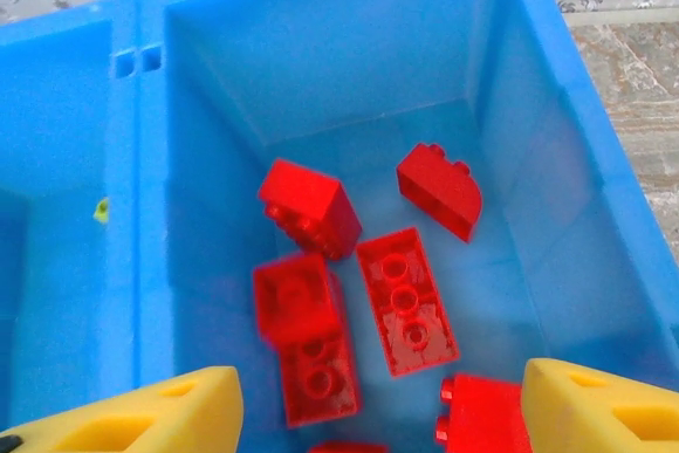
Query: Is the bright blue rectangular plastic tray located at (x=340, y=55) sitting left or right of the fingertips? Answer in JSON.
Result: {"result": "left"}
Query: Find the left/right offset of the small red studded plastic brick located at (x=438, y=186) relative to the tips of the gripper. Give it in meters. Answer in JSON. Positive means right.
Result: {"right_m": 0.030}
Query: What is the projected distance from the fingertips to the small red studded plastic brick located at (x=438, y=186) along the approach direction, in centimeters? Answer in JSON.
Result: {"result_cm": 13.6}
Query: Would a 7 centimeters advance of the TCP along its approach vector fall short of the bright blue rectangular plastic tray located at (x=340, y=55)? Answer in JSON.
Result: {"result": true}
